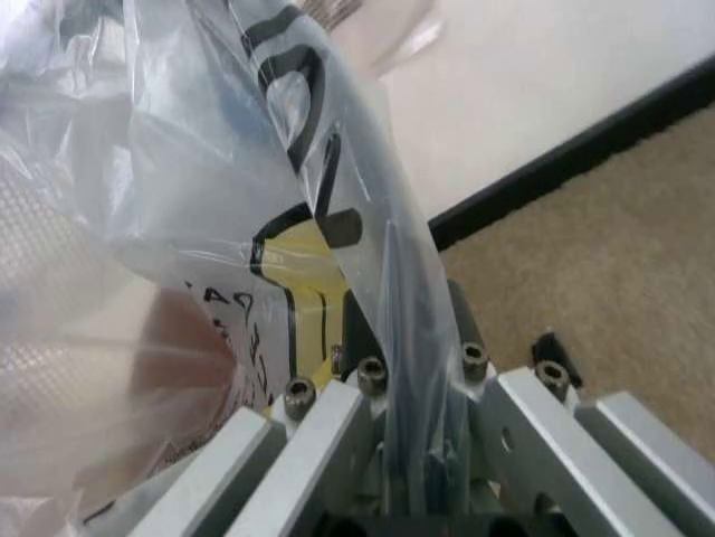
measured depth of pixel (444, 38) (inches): 14
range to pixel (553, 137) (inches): 17
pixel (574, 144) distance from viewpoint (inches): 18
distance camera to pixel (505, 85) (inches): 16
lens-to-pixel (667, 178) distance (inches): 16
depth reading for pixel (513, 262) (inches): 19
